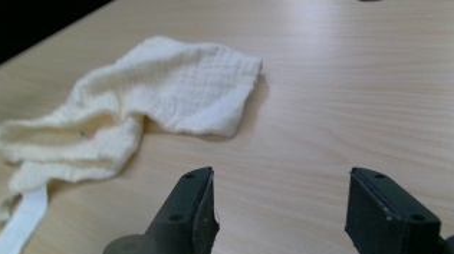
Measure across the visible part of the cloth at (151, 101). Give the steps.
True size ≈ 25.6 cm
Edge pixels: (4, 156), (260, 61)
Size in pixels = √((260 − 4)² + (156 − 61)²) = 273 px
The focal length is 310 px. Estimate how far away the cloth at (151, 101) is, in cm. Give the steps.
Distance from the camera = focal length × true size ÷ size in pixels = 310 × 25.6 ÷ 273 = 29.1 cm
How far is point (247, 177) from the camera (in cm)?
20.6
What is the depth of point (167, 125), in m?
0.266
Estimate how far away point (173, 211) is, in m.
0.078
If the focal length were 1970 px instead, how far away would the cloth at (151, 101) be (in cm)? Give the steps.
Distance from the camera = focal length × true size ÷ size in pixels = 1970 × 25.6 ÷ 273 = 184.7 cm
